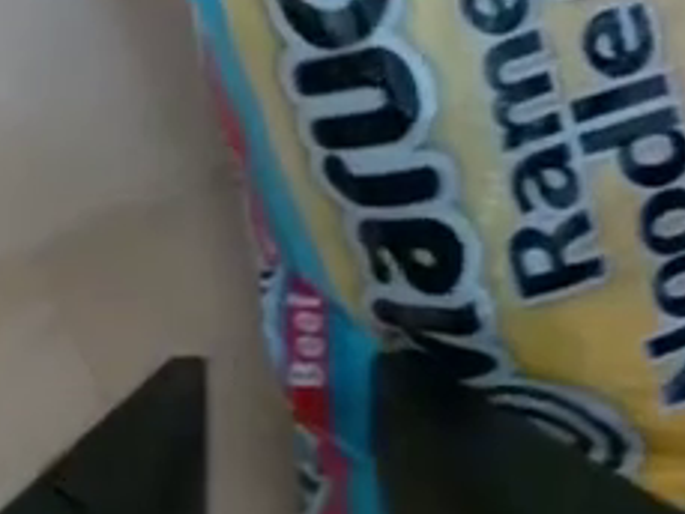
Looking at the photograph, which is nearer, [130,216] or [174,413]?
[174,413]

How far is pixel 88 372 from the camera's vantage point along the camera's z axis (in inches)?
4.50

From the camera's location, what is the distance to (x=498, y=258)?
9.1 cm

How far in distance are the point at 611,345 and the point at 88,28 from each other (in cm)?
6.8

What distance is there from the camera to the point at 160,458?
3.04 inches

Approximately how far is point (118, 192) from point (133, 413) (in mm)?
36

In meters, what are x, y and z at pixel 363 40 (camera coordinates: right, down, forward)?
(0.001, -0.019, 0.084)

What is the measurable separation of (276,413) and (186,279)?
20mm

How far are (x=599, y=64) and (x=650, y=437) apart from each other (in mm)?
36

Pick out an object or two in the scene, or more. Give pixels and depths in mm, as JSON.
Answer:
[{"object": "packet", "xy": [635, 25], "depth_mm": 89}]

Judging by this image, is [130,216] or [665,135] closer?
[665,135]

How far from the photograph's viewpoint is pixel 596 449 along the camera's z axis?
0.318ft

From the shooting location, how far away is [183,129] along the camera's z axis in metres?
0.117

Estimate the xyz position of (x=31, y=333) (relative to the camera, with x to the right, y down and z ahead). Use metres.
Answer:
(-0.037, 0.009, 0.112)

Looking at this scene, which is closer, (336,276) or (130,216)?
(336,276)

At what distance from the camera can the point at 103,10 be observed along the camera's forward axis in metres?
0.113

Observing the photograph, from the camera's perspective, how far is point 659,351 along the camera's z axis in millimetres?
96

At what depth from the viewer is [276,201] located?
0.093 metres
